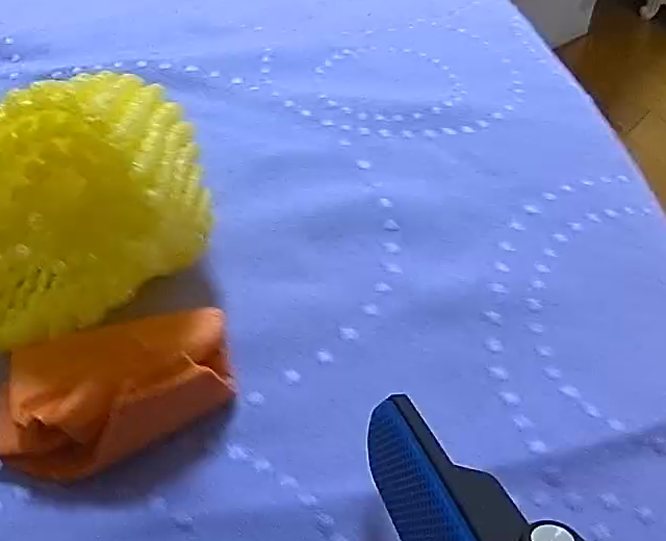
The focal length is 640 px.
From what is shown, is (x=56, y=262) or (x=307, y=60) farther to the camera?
(x=307, y=60)

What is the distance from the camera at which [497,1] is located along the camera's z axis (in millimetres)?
292

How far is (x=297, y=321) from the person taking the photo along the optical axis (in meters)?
0.161

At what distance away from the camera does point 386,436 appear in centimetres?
11.4

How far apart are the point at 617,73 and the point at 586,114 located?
1465 millimetres

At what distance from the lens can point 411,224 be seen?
18.6 centimetres

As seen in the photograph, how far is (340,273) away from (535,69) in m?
0.142

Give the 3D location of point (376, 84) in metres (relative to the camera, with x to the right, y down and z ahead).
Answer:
(0.018, -0.068, 0.231)

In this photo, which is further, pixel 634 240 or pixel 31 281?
pixel 634 240

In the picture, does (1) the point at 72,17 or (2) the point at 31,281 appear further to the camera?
(1) the point at 72,17

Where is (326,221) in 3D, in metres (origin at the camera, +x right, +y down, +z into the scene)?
(-0.002, -0.014, 0.184)

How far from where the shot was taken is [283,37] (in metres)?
0.249

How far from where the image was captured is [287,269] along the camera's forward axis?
0.172 meters

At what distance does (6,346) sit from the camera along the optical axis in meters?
0.132

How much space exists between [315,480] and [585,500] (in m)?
0.065

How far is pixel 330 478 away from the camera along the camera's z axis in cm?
13.5

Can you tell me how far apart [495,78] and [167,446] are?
18.7cm
